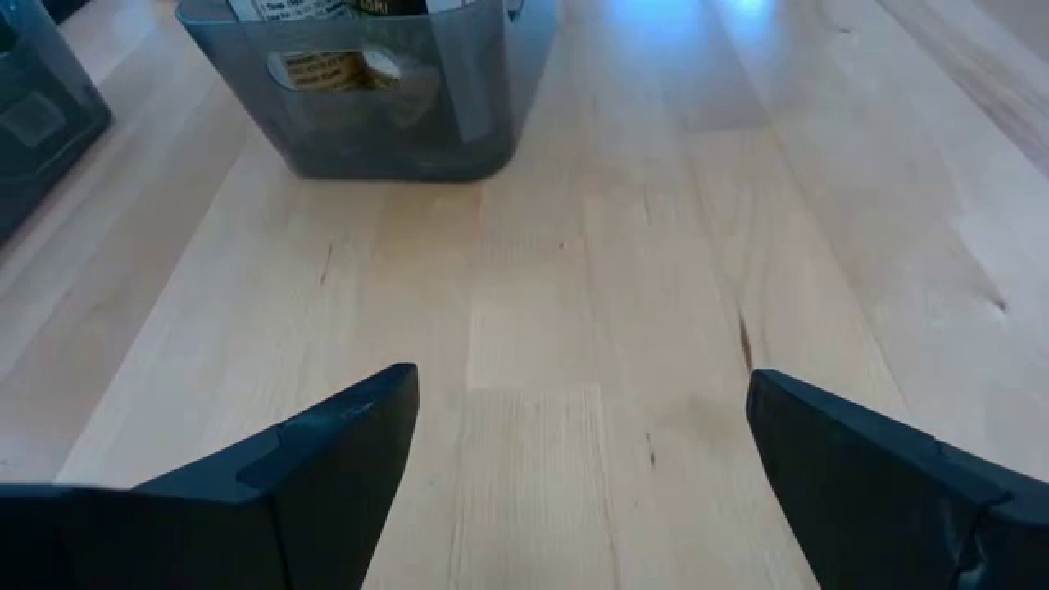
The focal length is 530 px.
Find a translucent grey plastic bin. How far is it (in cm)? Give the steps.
Location: (336, 133)
Edge pixels: (231, 90), (535, 90)
Size in the image = 535 - 231 = 304 px
Real size: about 14.5 cm
Depth = focal length * real size / size in the image = 530 * 14.5 / 304 = 25.3 cm
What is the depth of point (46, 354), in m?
0.21
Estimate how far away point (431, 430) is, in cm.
17.3
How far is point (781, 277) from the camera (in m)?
0.20
